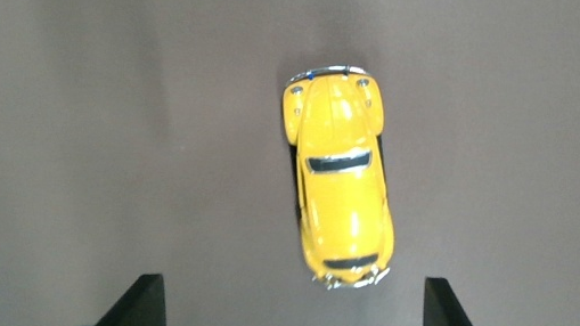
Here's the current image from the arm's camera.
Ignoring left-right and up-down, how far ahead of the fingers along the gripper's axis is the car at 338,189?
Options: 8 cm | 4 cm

4 cm

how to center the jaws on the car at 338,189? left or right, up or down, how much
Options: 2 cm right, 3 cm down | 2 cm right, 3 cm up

2 cm right, 3 cm up

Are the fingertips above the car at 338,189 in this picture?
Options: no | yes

no

